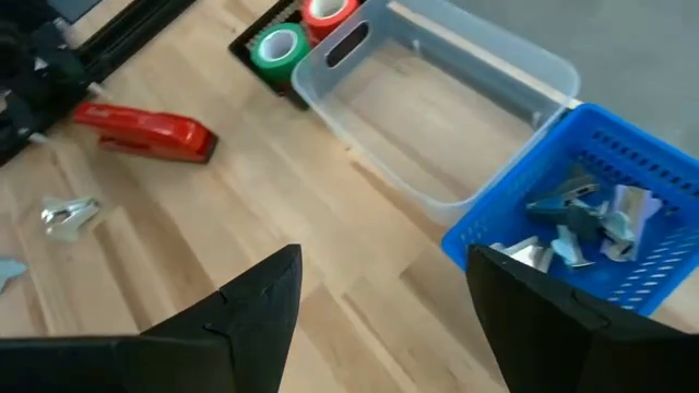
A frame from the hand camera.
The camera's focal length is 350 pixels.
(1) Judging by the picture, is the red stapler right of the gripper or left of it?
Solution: Left.
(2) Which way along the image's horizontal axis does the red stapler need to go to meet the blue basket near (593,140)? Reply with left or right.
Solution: Right.
